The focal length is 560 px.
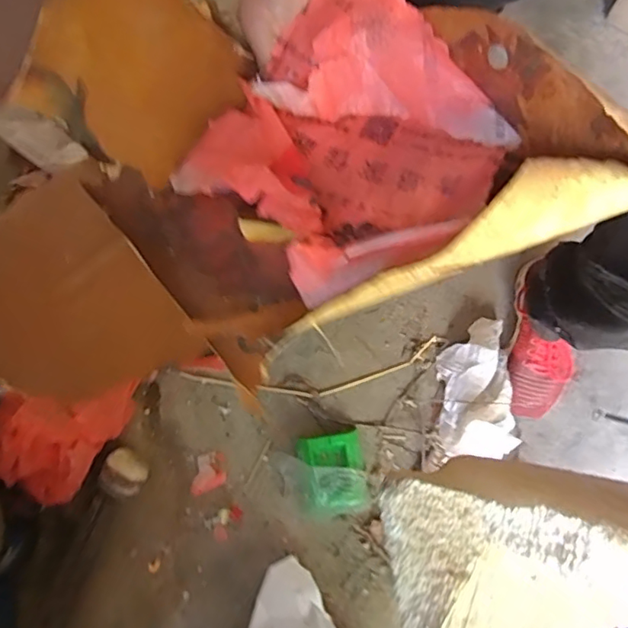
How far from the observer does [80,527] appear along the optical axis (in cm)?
79.2

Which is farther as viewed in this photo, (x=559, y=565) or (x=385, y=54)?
(x=385, y=54)

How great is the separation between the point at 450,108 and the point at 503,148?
0.05 metres

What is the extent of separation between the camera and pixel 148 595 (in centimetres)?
79.7

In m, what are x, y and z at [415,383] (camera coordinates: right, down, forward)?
(0.155, 0.106, 0.857)

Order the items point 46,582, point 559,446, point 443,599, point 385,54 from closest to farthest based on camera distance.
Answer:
point 443,599, point 385,54, point 46,582, point 559,446

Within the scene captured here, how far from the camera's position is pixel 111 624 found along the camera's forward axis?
30.74 inches

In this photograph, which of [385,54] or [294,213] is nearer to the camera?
[294,213]

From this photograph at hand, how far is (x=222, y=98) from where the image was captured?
0.42 m

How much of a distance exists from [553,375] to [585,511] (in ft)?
1.84

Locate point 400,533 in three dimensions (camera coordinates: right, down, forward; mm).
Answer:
(54, 137, 351)

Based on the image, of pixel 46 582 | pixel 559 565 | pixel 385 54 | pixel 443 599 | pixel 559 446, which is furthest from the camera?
pixel 559 446

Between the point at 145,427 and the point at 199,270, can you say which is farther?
the point at 145,427

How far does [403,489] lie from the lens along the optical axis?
1.125 ft

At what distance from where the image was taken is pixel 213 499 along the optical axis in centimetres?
81.2

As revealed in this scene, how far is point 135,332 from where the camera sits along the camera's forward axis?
1.337 ft

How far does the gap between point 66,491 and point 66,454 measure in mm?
49

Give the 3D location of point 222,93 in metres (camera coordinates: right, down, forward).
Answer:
(-0.068, -0.164, 0.417)

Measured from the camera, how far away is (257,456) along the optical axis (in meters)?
0.83

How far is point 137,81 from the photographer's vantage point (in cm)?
37.1

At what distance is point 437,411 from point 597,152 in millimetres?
558

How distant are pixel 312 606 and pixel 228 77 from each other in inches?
25.30

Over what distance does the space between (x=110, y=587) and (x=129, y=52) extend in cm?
71.7
